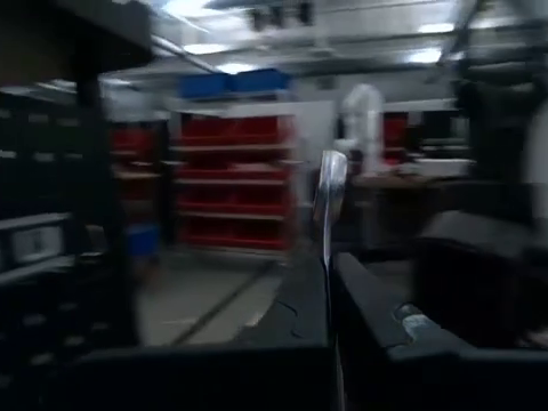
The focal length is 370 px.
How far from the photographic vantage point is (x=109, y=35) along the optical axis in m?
0.288

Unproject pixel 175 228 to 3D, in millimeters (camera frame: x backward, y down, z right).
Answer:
(-3704, 232, -965)

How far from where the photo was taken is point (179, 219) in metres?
3.695

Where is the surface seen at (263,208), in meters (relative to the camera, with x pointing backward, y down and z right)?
(-3.473, 0.028, -0.095)

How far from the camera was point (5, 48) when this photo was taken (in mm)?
282

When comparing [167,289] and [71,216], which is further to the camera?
[167,289]

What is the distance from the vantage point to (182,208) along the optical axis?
367.0 centimetres

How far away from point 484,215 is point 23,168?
0.336 m

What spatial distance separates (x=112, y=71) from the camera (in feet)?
1.200

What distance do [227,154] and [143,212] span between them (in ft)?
3.372

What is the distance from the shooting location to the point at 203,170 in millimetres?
3625

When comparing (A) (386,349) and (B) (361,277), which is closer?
(A) (386,349)

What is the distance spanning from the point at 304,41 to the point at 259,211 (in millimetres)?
1995

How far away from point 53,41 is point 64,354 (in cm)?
25.0

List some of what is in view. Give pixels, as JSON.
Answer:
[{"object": "wrench", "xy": [328, 217]}]

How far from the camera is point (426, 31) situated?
3.741 metres

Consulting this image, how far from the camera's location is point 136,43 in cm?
30.6

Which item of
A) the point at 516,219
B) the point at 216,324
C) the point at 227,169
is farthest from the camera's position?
the point at 227,169
